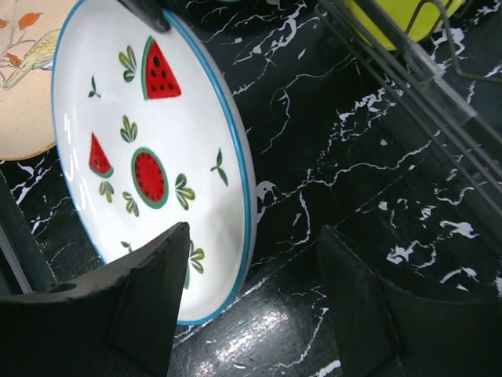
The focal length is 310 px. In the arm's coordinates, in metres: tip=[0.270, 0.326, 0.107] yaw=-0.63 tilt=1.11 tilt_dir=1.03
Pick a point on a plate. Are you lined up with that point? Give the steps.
Plate: pixel (154, 152)
Spot straight below the gripper: (250, 231)
Gap right in the picture ≈ -0.060 m
Gap up in the picture ≈ 0.049 m
Picture right, in the arm's axes = (cos(yaw), sin(yaw)) = (cos(-0.63), sin(-0.63)) = (0.808, -0.589)
Picture up, in the arm's axes = (-sin(yaw), cos(yaw)) = (0.589, 0.808)
Move = gap right × picture right + gap up × picture up = -0.060 × (0.808, -0.589) + 0.049 × (0.589, 0.808) = (-0.020, 0.075) m
Goal = tip + move = (0.270, 0.326) + (-0.020, 0.075) = (0.250, 0.401) m
Length of the move = √((-0.020)² + 0.075²) = 0.078 m
Lined up (within 0.02 m)? 0.078 ≥ 0.02, so no
